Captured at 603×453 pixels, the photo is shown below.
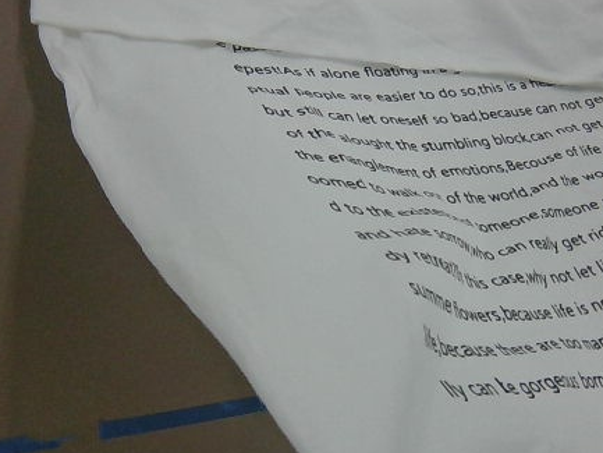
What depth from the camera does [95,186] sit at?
1.274ft

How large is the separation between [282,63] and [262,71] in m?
0.02

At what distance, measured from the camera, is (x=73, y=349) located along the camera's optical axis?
0.38 m

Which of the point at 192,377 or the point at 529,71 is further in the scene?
the point at 529,71

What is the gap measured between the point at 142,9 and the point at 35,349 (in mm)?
209

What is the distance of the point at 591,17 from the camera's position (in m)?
0.50

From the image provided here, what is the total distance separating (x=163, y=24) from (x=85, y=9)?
0.147ft

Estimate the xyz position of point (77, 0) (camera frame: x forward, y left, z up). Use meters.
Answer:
(0.390, 0.131, 0.132)

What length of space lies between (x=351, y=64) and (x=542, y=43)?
0.16 m

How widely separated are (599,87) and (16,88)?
41.6cm

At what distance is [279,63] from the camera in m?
0.41

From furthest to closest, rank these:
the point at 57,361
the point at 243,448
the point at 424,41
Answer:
the point at 424,41, the point at 243,448, the point at 57,361

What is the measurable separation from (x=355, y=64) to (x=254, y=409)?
0.23 meters

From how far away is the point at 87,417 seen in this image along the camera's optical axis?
37.5 cm

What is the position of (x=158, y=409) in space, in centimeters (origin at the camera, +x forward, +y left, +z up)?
(38.8, 8.5, -10.9)

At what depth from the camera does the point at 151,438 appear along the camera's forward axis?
0.39 metres

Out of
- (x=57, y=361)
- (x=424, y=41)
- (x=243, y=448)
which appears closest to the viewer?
(x=57, y=361)

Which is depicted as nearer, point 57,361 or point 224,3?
point 57,361

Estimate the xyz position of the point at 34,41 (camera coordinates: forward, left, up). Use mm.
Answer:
(386, 155, 107)

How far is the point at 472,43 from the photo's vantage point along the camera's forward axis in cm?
46.0

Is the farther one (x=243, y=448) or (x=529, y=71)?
(x=529, y=71)

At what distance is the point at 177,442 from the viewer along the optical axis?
39.0cm

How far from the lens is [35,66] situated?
38.5 centimetres
